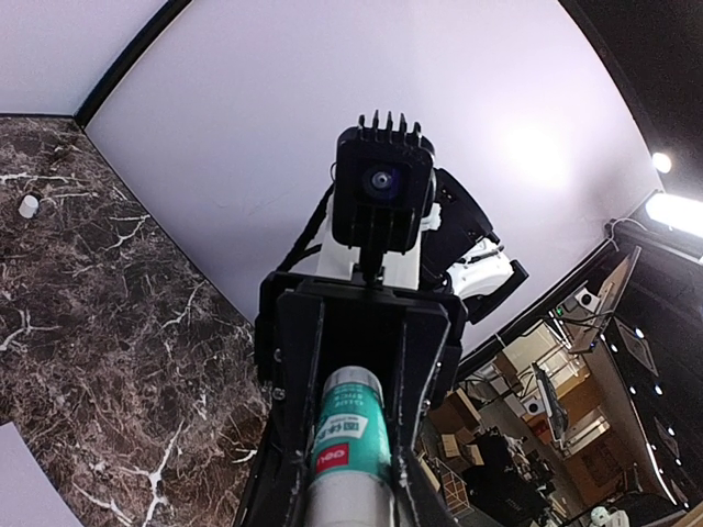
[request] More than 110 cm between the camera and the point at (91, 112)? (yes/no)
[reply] no
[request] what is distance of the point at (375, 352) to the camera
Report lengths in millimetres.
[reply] 174
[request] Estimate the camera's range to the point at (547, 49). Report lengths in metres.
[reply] 0.603
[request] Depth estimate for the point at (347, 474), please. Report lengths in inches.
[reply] 3.2
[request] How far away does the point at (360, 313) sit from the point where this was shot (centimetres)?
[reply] 16.7
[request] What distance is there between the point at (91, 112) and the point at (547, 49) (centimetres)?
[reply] 99.9
